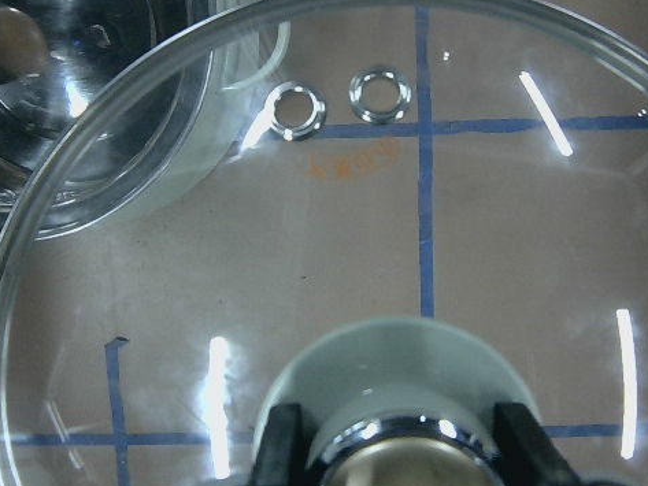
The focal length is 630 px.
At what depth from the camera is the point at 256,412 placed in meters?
0.507

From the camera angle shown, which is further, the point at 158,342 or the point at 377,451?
the point at 158,342

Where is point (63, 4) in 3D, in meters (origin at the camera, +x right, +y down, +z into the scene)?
(-0.173, -0.159, 0.422)

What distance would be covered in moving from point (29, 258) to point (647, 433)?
18.59 inches

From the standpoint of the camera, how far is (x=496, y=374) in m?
0.152

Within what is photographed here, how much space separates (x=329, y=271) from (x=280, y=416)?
332mm

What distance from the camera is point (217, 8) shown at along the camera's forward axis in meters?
0.326

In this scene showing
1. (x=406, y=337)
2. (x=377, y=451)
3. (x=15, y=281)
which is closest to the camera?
(x=377, y=451)

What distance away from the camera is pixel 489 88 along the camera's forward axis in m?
0.445

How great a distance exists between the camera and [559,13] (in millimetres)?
182

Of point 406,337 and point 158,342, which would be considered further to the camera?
point 158,342

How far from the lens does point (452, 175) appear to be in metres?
0.460

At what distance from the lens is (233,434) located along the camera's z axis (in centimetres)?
51.3

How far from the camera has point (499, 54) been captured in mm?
439

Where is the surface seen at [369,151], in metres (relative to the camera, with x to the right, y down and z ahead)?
(0.033, -0.067, 0.460)

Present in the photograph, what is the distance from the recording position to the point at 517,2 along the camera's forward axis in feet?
0.600

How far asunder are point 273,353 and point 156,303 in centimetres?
9.7

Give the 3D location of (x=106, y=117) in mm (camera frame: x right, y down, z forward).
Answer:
(-65, -38, 191)

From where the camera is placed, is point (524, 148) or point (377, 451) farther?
point (524, 148)

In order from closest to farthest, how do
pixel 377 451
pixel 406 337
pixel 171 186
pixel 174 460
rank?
1. pixel 377 451
2. pixel 406 337
3. pixel 171 186
4. pixel 174 460

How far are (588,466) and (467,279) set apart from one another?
179 mm

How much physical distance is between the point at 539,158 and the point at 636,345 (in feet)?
0.536

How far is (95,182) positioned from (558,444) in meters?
0.390
